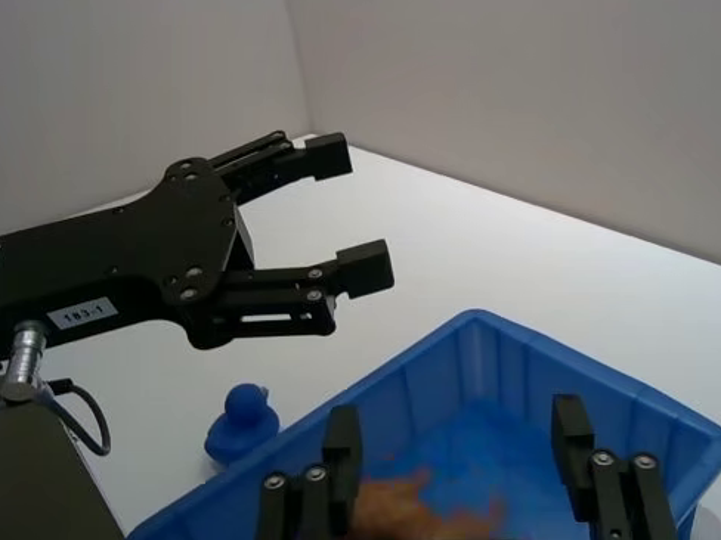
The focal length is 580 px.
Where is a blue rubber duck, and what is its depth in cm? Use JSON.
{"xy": [245, 412], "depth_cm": 37.6}
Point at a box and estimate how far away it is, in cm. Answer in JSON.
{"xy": [634, 412], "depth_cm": 31.5}
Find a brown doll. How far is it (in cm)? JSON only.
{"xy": [414, 509], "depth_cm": 31.5}
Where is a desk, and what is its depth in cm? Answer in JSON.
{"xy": [590, 288], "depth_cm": 52.2}
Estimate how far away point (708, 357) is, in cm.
43.5
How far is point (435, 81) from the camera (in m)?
0.711
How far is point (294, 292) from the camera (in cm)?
20.2
